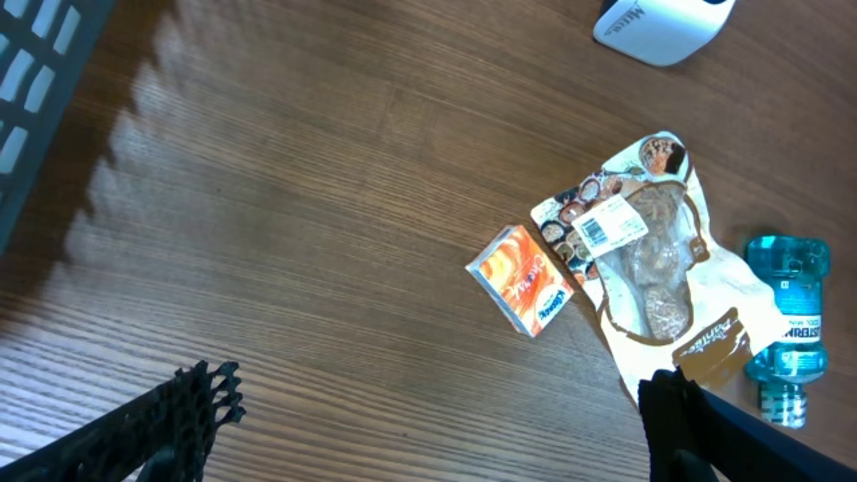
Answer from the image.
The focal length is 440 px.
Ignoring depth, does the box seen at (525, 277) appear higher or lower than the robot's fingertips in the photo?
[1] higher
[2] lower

1

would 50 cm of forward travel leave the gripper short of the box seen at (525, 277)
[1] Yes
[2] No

2

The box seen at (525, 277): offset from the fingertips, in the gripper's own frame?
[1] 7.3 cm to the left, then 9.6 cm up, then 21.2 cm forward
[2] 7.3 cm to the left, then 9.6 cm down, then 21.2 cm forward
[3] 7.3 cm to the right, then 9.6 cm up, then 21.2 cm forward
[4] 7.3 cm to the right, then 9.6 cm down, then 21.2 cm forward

4

